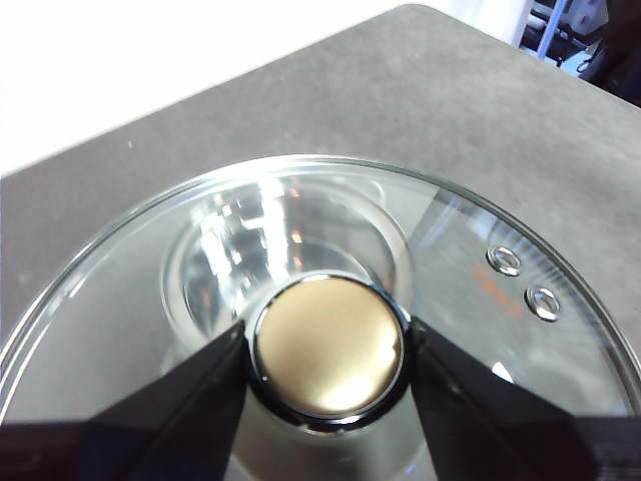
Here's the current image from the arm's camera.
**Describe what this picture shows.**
Dark gripper fingers are at the round knob of a clear lid above a gray surface, with a shiny metal object visible through the lid.

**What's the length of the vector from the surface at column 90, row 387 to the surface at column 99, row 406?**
2.0 cm.

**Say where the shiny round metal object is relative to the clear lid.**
The shiny round metal object is under the clear lid, seen through it.

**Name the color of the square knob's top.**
The knob is round, not square; its top is beige.

